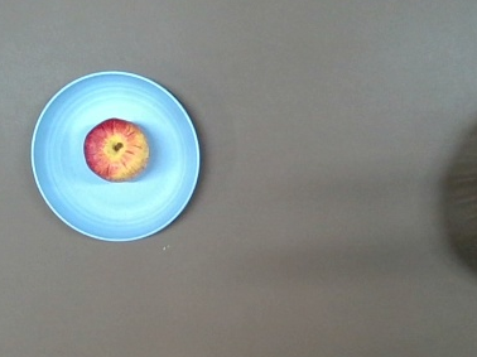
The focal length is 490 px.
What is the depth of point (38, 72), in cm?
58.0
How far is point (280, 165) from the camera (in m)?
0.599
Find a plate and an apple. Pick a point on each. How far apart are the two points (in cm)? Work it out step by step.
Plate: at (129, 211), depth ≈ 60.2 cm
Apple: at (115, 145), depth ≈ 53.7 cm
Difference across the image ≈ 7.0 cm
Depth difference = 60.2 - 53.7 = 6.5 cm
Total distance = √(difference across the image² + depth difference²) = √(7.0² + 6.5²) = 9.6 cm
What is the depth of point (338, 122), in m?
0.588
